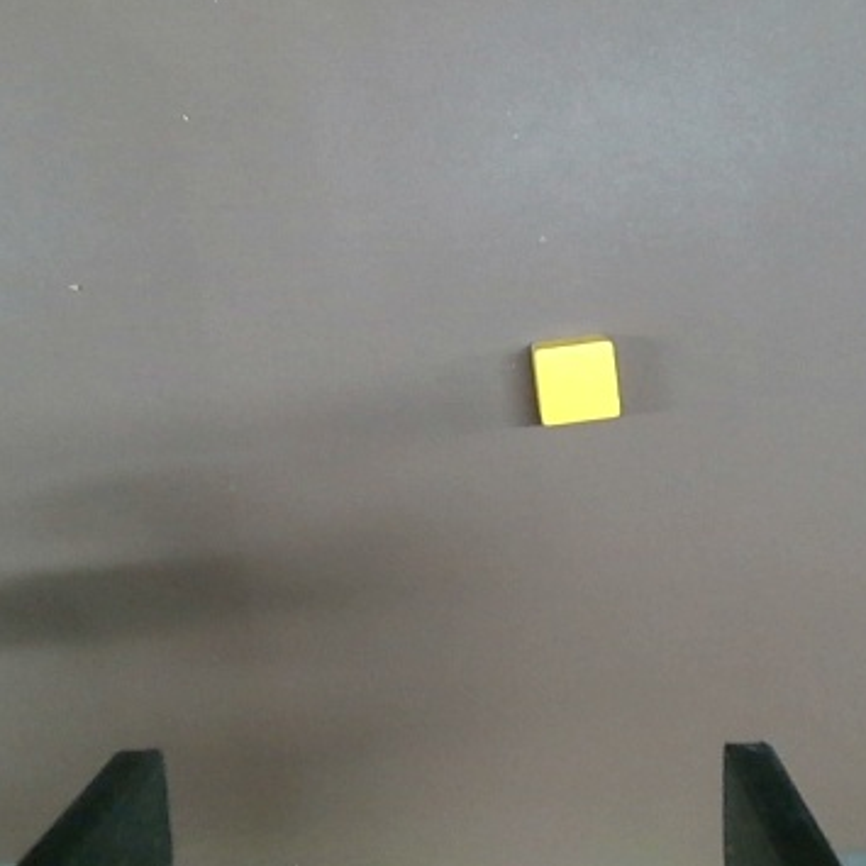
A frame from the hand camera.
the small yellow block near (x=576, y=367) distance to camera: 61.1 cm
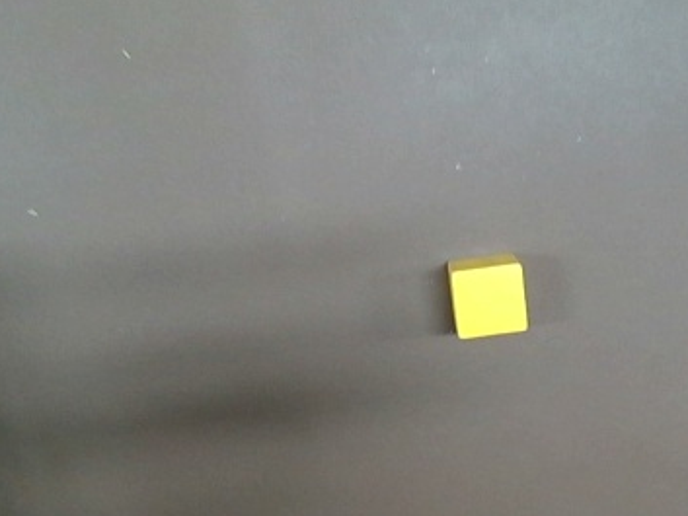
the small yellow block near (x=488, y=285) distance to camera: 54.0 cm
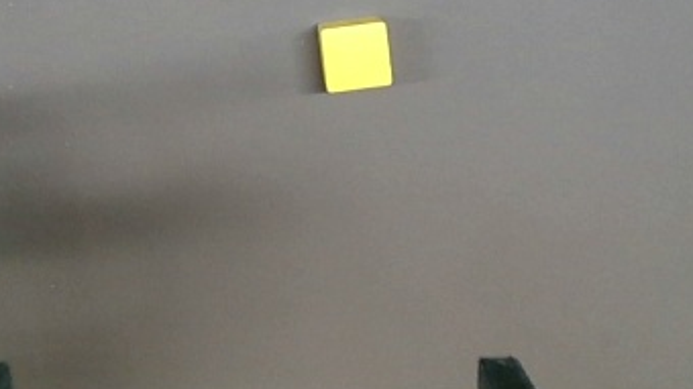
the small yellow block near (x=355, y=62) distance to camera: 61.4 cm
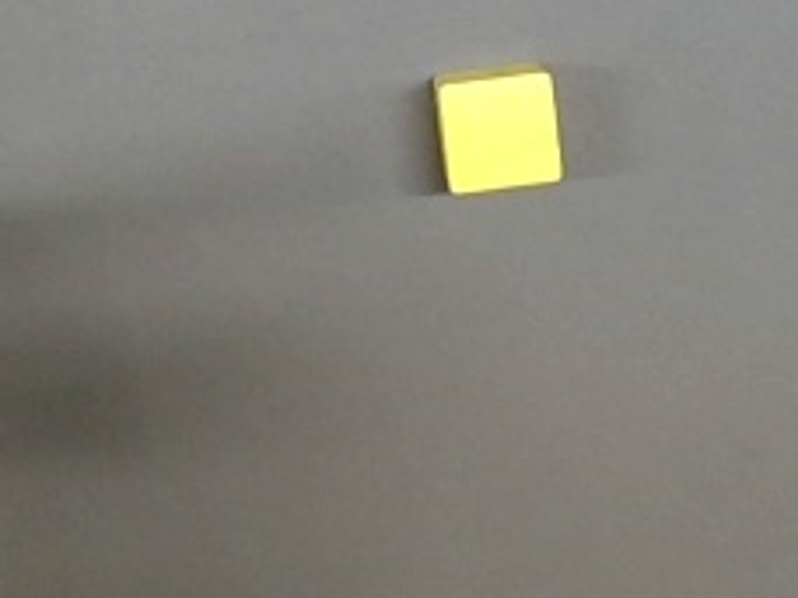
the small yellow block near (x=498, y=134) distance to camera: 61.3 cm
